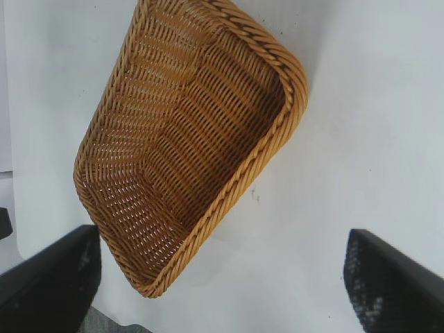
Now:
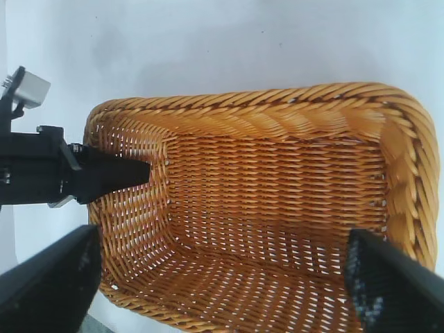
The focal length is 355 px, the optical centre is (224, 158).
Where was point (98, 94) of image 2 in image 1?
hidden
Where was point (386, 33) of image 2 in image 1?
[397, 27]
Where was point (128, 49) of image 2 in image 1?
hidden
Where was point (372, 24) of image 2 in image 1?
[384, 18]
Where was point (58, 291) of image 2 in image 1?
on the gripper
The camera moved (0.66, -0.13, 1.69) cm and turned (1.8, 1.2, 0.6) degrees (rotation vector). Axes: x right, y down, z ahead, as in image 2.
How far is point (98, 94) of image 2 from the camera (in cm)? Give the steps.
Same point in image 1: hidden, so can't triangulate
Estimated depth ~ 44.1 cm
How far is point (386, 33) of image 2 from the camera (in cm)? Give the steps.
Same point in image 1: (397, 27)
Lens distortion: small
Without the rotation = (397, 27) rotated by (-1.8, -1.2, -0.6) degrees = (385, 39)
Shift in y = 39 - 33 = 6 px, too small to triangulate
Estimated depth ~ 26.1 cm
